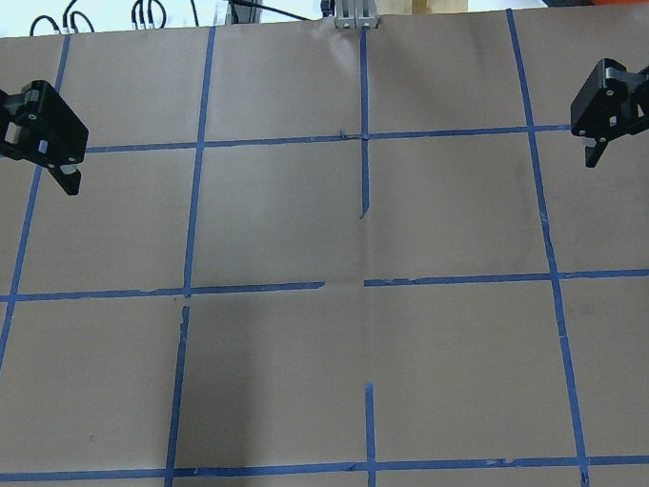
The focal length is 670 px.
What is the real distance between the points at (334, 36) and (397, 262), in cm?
41.5
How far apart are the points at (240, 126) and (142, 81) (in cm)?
18.9
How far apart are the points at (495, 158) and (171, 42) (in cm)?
56.3
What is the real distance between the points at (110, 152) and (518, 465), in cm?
72.5
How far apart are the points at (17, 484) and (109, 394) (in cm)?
14.6
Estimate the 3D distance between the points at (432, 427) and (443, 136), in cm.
43.0
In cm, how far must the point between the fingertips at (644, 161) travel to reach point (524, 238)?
33.6
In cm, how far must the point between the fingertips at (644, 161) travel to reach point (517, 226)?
34.4
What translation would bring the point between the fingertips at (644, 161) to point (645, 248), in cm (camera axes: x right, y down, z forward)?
13.9, 5.2, 31.4
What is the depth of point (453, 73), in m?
1.026
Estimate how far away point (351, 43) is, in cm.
105.0
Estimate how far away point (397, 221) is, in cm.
91.9
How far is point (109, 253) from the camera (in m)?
0.929
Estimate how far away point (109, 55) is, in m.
1.084
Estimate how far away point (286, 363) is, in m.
0.841
